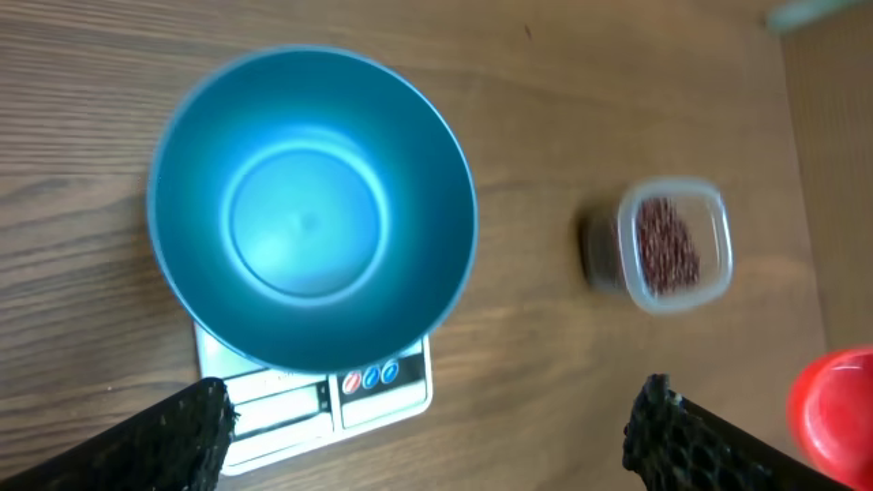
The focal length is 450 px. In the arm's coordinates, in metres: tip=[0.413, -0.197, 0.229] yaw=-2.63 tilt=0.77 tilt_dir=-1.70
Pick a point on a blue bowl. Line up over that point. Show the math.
Blue bowl: pixel (314, 222)
Spot straight below the gripper: (286, 346)
Offset right in the picture ≈ 0.021 m
Offset up in the picture ≈ 0.073 m
Picture right, in the arm's axes = (cos(yaw), sin(yaw)) = (cos(-2.63), sin(-2.63)) = (-0.872, -0.490)
Picture up, in the arm's axes = (-sin(yaw), cos(yaw)) = (0.490, -0.872)
Move = offset right × picture right + offset up × picture up = 0.021 × (-0.872, -0.490) + 0.073 × (0.490, -0.872) = (0.017, -0.074) m
New position = tip + move = (0.413, -0.197) + (0.017, -0.074) = (0.430, -0.271) m
Length of the move = √(0.017² + (-0.074)²) = 0.076 m
Lined up before moving (within 0.02 m)? 0.076 ≥ 0.02, so no
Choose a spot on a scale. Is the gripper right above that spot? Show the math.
Scale: pixel (304, 411)
Spot straight below the gripper: (286, 346)
Offset right in the picture ≈ 0.027 m
Offset up in the picture ≈ -0.047 m
Picture right, in the arm's axes = (cos(yaw), sin(yaw)) = (cos(-2.63), sin(-2.63)) = (-0.872, -0.490)
Picture up, in the arm's axes = (-sin(yaw), cos(yaw)) = (0.490, -0.872)
Move = offset right × picture right + offset up × picture up = 0.027 × (-0.872, -0.490) + (-0.047) × (0.490, -0.872) = (-0.047, 0.028) m
New position = tip + move = (0.413, -0.197) + (-0.047, 0.028) = (0.366, -0.169) m
Length of the move = √((-0.047)² + 0.028²) = 0.055 m
Lined up (within 0.02 m)? 0.055 ≥ 0.02, so no
